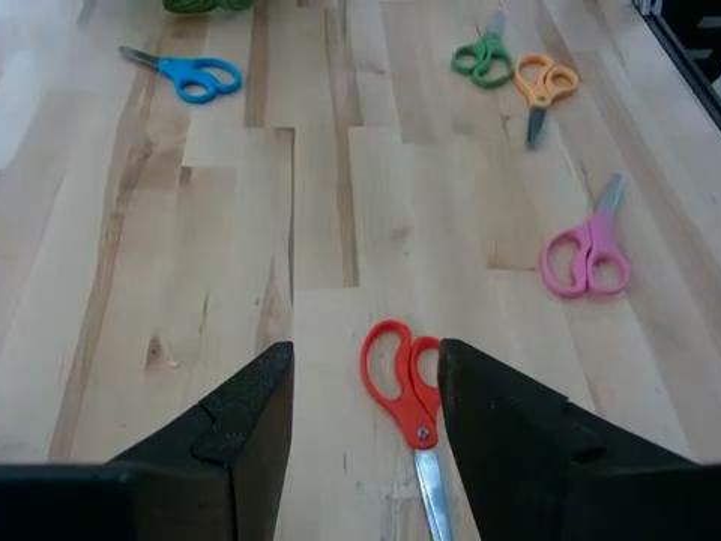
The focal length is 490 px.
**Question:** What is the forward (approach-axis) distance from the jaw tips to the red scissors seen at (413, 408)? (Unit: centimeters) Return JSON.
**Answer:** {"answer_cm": 13.4}

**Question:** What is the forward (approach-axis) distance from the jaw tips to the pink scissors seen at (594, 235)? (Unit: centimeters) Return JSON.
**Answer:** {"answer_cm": 23.2}

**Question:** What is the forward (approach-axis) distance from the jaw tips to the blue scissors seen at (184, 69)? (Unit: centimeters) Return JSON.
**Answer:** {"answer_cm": 37.1}

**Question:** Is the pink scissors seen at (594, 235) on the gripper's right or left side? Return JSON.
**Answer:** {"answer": "right"}

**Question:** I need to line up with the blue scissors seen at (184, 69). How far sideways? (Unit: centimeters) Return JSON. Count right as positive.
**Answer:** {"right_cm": -13.5}

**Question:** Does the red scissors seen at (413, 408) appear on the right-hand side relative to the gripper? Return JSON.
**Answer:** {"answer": true}

